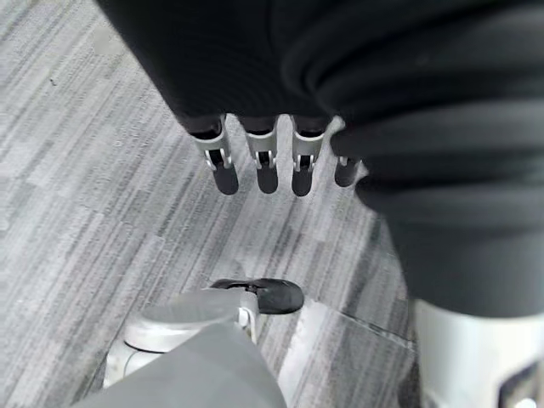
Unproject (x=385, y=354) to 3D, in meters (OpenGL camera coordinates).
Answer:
(0.210, -0.280, -0.509)

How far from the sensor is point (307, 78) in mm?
63

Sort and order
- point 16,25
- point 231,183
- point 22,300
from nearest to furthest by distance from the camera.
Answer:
point 231,183
point 22,300
point 16,25

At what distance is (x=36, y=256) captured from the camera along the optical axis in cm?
45.6

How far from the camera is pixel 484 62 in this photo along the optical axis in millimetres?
43

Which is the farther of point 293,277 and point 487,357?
point 293,277

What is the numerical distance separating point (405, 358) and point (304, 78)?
1.977ft

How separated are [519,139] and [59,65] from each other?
748mm

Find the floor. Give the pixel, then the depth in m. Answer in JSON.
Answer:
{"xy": [86, 170], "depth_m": 0.495}

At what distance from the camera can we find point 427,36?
0.147 feet

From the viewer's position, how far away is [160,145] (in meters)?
0.525

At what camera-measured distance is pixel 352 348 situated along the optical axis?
505 millimetres

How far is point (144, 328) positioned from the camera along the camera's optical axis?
17.9cm

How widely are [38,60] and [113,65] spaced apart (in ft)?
0.478

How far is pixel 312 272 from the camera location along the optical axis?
521mm

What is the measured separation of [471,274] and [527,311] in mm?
15

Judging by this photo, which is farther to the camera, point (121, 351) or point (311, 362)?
point (311, 362)

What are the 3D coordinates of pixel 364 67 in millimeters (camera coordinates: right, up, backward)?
(17, 29, -53)
